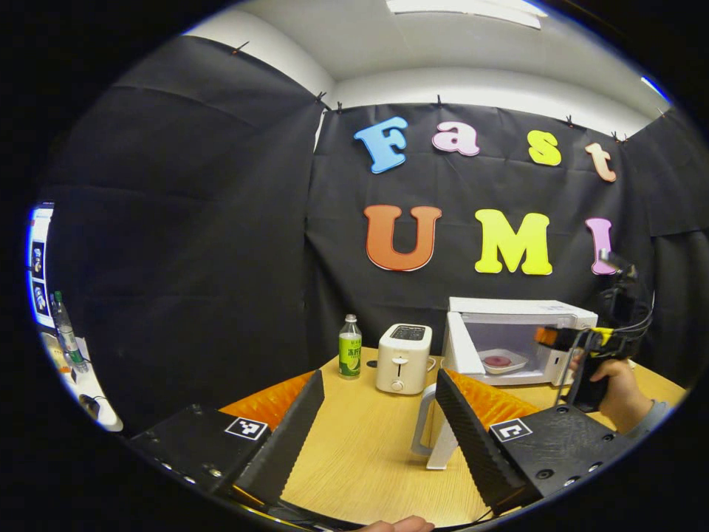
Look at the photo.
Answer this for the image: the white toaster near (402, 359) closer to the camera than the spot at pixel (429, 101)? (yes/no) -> Yes.
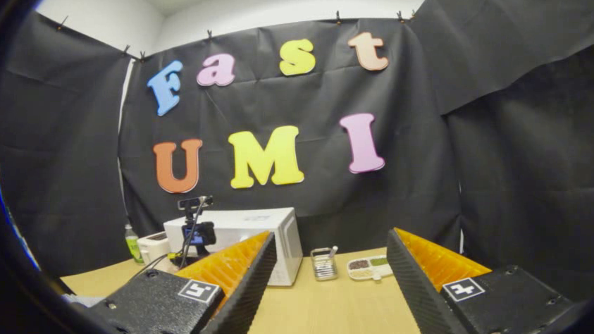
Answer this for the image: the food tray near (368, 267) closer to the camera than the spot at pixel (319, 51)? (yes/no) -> Yes.
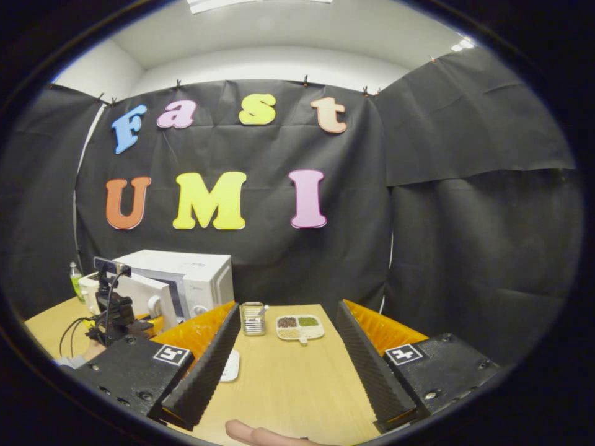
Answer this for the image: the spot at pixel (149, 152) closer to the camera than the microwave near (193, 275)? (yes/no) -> No.
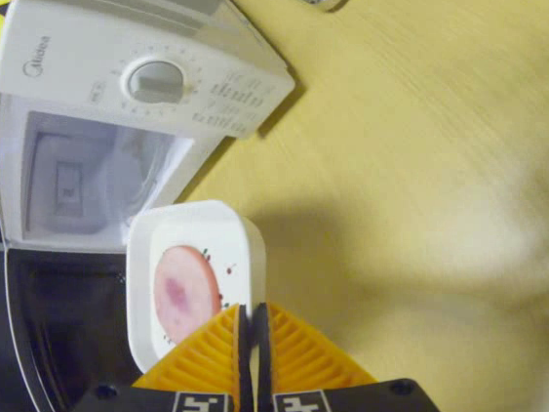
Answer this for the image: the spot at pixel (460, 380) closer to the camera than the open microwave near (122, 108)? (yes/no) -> Yes.
